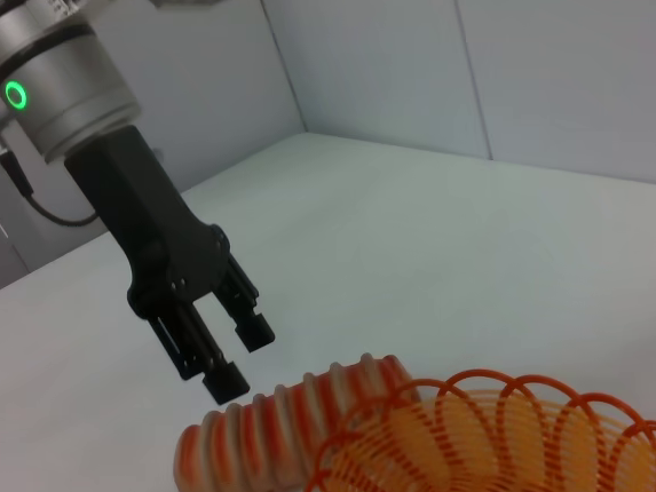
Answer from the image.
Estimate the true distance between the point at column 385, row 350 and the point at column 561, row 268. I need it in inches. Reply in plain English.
Roughly 5.4 inches.
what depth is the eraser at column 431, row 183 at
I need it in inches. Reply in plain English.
No eraser in view, so I can't say.
